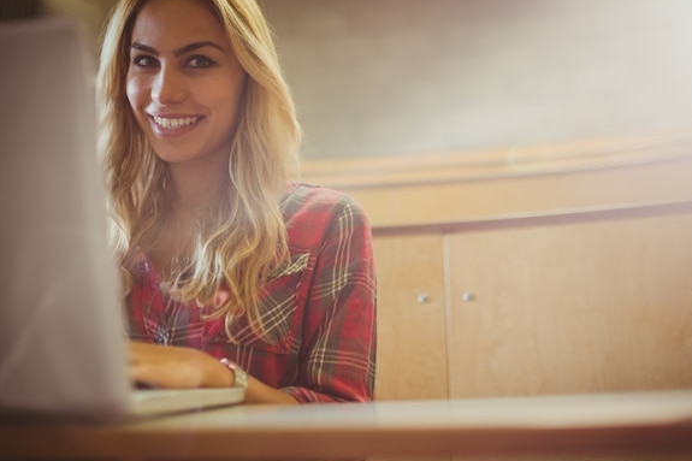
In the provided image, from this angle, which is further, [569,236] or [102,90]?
[569,236]

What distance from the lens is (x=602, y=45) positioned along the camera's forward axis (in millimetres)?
1593

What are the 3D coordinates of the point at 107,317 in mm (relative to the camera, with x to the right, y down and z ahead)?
(-99, 36, 306)

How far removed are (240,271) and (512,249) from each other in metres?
0.56

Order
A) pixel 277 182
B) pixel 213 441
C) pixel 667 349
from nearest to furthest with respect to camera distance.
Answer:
pixel 213 441 → pixel 277 182 → pixel 667 349

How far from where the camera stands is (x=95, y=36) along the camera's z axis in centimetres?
171

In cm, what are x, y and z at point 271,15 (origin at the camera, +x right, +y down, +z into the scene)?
(-18, -52, 179)

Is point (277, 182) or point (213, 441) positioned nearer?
point (213, 441)

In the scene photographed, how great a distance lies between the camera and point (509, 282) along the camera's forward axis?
122cm

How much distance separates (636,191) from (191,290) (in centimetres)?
97

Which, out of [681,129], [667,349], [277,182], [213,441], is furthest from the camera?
[681,129]

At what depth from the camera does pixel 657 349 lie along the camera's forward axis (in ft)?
3.73

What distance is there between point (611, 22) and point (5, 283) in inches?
60.6

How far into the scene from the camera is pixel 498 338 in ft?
3.98

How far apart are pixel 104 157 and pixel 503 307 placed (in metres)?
0.67

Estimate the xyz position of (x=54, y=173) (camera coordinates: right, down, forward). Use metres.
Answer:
(-0.12, -0.02, 0.31)

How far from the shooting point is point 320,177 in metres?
1.72

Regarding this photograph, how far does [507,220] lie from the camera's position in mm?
1225

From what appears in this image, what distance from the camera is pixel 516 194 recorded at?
1.54 metres

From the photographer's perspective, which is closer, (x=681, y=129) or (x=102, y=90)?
(x=102, y=90)

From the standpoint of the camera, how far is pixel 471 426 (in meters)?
0.29

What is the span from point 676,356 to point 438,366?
372mm

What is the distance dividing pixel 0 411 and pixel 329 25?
1.56 m
